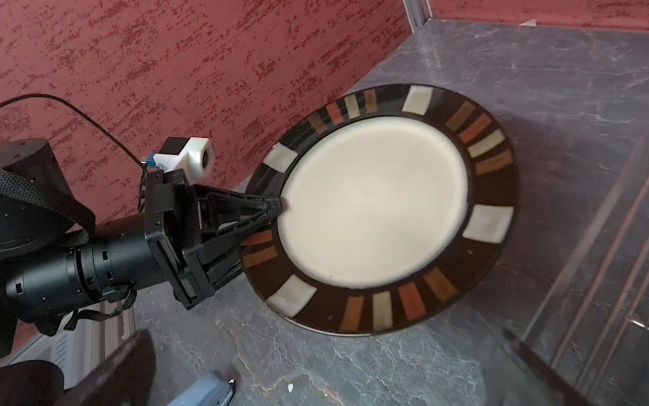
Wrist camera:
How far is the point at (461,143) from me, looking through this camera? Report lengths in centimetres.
27.7 centimetres
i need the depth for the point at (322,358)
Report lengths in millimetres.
359 millimetres
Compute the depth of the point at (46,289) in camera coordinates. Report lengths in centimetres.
25.8 centimetres
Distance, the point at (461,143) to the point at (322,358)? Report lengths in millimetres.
226 millimetres
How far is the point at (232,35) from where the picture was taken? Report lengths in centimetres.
55.3 centimetres
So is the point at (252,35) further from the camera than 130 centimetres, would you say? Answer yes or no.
no
